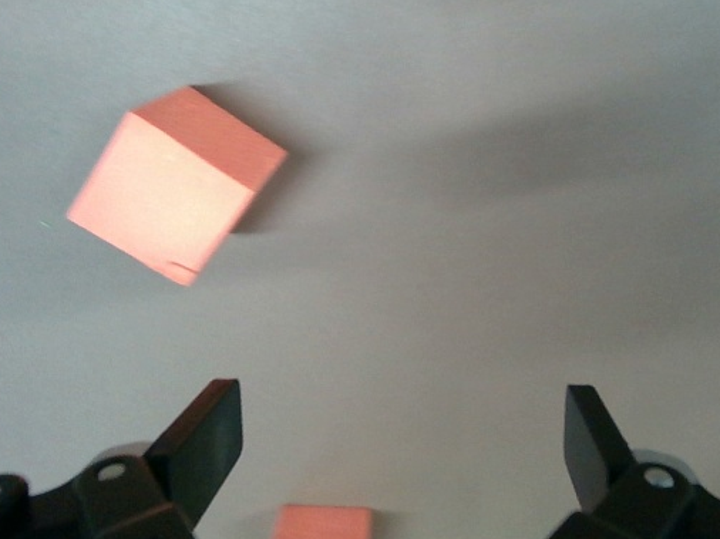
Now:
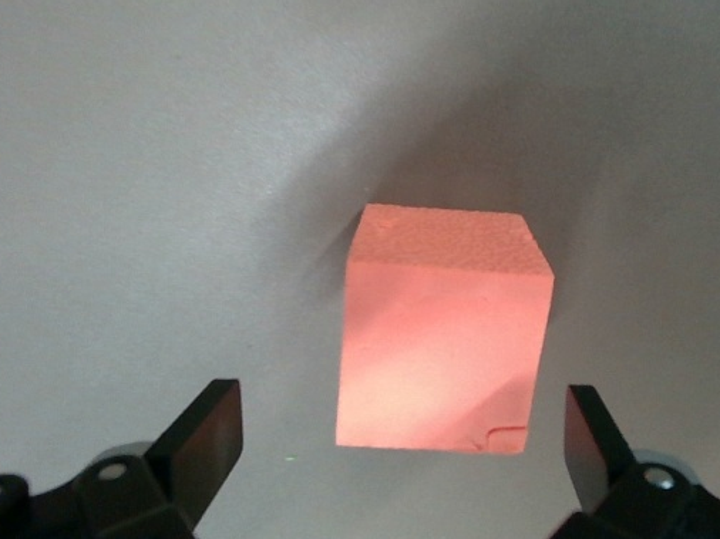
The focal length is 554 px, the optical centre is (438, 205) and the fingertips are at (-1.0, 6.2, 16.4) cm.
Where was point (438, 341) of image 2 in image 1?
[163, 190]
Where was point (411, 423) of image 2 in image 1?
[122, 230]
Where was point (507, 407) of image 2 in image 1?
[186, 253]
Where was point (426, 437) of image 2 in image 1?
[126, 243]
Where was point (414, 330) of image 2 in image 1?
[150, 175]
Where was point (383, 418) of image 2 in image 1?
[106, 218]
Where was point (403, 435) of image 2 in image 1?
[113, 235]
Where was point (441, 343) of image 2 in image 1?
[164, 192]
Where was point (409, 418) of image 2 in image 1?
[121, 226]
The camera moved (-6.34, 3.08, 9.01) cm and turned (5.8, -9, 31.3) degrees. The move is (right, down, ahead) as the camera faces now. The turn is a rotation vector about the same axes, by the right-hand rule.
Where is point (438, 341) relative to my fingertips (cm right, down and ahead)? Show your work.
In image 1: (163, 190)
Lens distortion: small
With the camera's turn undone = (163, 190) rotated by (-5.8, 9, -31.3) degrees = (302, 359)
Shift in x = 302 − 438 = -136 px
Pixels from centre = 302 − 438 = -136 px
Depth = (focal length × move right − pixels from centre × move ahead) / shift = (554 × (-6.34) − (-136) × 9.01) / (-136) = (-3512.36 − (-1225.36)) / (-136) = -2287 / (-136) = 16.8 cm
Right of the camera = (x − centre x) × depth / focal length = (438 − 438) × 16.8 / 554 = 0.0 cm
Down from the camera = (y − centre y) × depth / focal length = (341 − 205) × 16.8 / 554 = 4.1 cm
Offset = (right, down, depth) − fingertips = (0.0, 4.1, 16.8) − (-1.0, 6.2, 16.4) = (1.0, -2.1, 0.4) cm
Is that point where the fingertips would close? no
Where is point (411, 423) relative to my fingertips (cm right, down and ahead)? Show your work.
In image 1: (122, 230)
Lens distortion: small
With the camera's turn undone = (122, 230) rotated by (-5.8, 9, -31.3) degrees = (288, 412)
Shift in x = 288 − 411 = -123 px
Pixels from centre = 288 − 438 = -150 px
Depth = (focal length × move right − pixels from centre × move ahead) / shift = (554 × (-6.34) − (-150) × 9.01) / (-123) = (-3512.36 − (-1351.5)) / (-123) = -2160.86 / (-123) = 17.6 cm
Right of the camera = (x − centre x) × depth / focal length = (411 − 438) × 17.6 / 554 = -0.9 cm
Down from the camera = (y − centre y) × depth / focal length = (423 − 205) × 17.6 / 554 = 6.9 cm
Offset = (right, down, depth) − fingertips = (-0.9, 6.9, 17.6) − (-1.0, 6.2, 16.4) = (0.1, 0.7, 1.2) cm
Is that point where the fingertips would close? maybe
